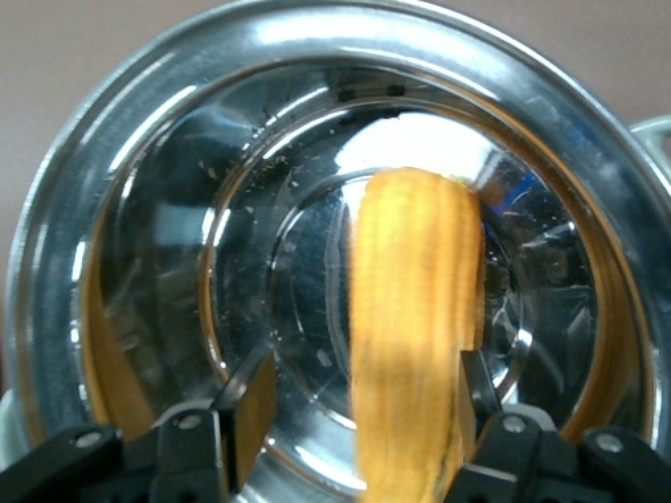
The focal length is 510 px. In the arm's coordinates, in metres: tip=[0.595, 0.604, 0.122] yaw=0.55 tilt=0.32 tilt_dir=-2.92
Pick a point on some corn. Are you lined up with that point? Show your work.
Corn: at (416, 293)
Where the gripper would land: (397, 347)
Error right in the picture ≈ 0.007 m
Error up in the picture ≈ 0.021 m
Picture right, in the arm's axes = (cos(yaw), sin(yaw)) = (cos(0.55), sin(0.55)) = (0.853, 0.523)
Picture up, in the arm's axes = (-sin(yaw), cos(yaw)) = (-0.523, 0.853)
Move = error right × picture right + error up × picture up = 0.007 × (0.853, 0.523) + 0.021 × (-0.523, 0.853) = (-0.005, 0.022) m
Goal = tip + move = (0.595, 0.604) + (-0.005, 0.022) = (0.590, 0.626) m
Length of the move = √((-0.005)² + 0.022²) = 0.023 m
Lined up (within 0.02 m)? 0.023 ≥ 0.02, so no
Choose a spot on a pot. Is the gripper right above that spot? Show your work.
Pot: at (192, 204)
Where the gripper would land: (397, 347)
Error right in the picture ≈ -0.096 m
Error up in the picture ≈ 0.053 m
Picture right, in the arm's axes = (cos(yaw), sin(yaw)) = (cos(0.55), sin(0.55)) = (0.853, 0.523)
Picture up, in the arm's axes = (-sin(yaw), cos(yaw)) = (-0.523, 0.853)
Move = error right × picture right + error up × picture up = -0.096 × (0.853, 0.523) + 0.053 × (-0.523, 0.853) = (-0.110, -0.005) m
Goal = tip + move = (0.595, 0.604) + (-0.110, -0.005) = (0.485, 0.599) m
Length of the move = √((-0.110)² + (-0.005)²) = 0.110 m
Lined up (within 0.02 m)? 0.110 ≥ 0.02, so no
